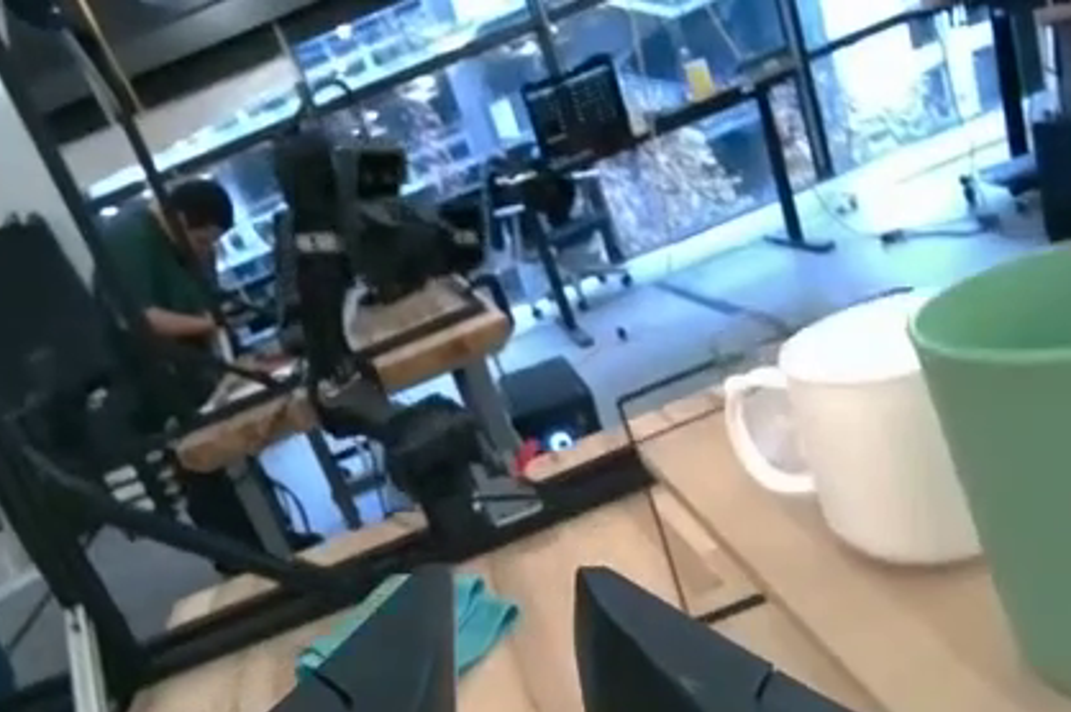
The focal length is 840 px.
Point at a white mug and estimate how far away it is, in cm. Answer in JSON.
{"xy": [882, 482], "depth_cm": 31.6}
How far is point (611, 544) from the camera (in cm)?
74.7
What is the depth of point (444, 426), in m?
0.79
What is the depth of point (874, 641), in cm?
30.9
